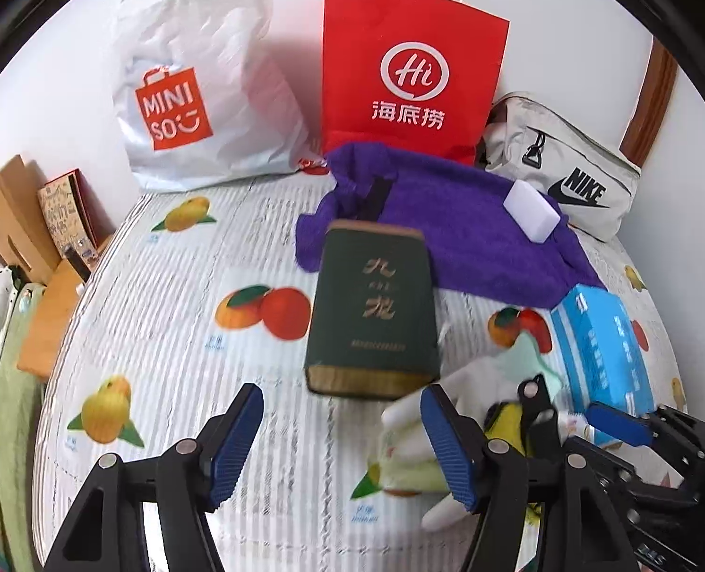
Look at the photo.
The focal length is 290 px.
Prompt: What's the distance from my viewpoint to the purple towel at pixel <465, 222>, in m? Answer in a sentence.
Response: The camera sees the purple towel at pixel <465, 222> at a depth of 0.339 m.

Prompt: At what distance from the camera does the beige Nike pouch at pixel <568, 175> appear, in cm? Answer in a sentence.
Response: The distance from the camera to the beige Nike pouch at pixel <568, 175> is 34.4 cm.

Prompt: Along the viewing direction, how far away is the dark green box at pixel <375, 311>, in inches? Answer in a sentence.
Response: The camera is separated from the dark green box at pixel <375, 311> by 6.8 in.

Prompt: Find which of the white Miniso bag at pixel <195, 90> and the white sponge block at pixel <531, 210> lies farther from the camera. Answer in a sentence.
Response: In this photo, of the white Miniso bag at pixel <195, 90> and the white sponge block at pixel <531, 210>, the more distant one is the white sponge block.

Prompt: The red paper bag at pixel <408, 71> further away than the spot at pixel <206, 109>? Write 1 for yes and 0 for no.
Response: 1

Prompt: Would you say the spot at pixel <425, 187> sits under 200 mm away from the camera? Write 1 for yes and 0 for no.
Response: 0

